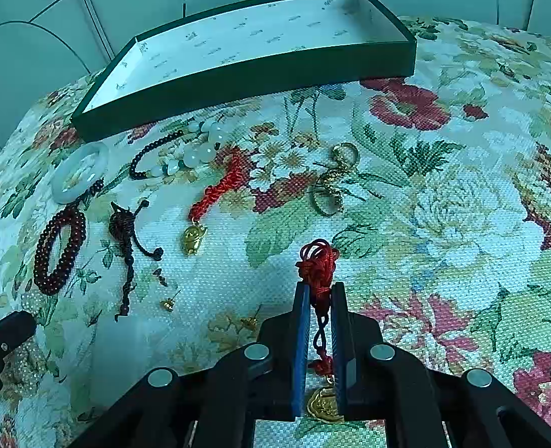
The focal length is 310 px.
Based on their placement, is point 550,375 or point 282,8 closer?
point 550,375

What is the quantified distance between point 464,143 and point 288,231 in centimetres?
13.4

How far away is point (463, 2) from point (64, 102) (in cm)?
63.4

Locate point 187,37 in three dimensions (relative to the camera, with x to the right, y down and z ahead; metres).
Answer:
(-0.135, -0.263, 0.376)

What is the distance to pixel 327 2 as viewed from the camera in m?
0.339

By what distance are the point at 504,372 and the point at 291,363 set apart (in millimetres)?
105

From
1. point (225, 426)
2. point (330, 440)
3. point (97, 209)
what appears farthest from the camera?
point (97, 209)

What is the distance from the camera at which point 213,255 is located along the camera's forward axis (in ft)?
0.561

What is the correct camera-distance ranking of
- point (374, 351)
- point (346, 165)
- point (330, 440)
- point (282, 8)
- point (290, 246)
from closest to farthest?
point (374, 351)
point (330, 440)
point (290, 246)
point (346, 165)
point (282, 8)

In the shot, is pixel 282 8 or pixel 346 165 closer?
pixel 346 165

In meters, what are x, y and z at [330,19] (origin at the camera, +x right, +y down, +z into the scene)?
(0.061, -0.260, 0.328)

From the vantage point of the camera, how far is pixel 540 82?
204 millimetres

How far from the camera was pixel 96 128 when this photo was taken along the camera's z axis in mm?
261

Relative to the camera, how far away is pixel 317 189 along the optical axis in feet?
0.593

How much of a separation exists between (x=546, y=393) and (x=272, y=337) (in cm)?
13.4

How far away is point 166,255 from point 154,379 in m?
0.115

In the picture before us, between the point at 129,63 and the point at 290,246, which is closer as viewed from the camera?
the point at 290,246

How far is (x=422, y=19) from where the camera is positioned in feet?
1.005

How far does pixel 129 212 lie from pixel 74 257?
2.16 inches

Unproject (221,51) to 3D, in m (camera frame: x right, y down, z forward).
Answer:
(-0.070, -0.201, 0.323)

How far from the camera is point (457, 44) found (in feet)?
0.851

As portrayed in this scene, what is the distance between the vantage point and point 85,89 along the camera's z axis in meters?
0.388

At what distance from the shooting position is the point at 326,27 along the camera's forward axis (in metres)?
0.313
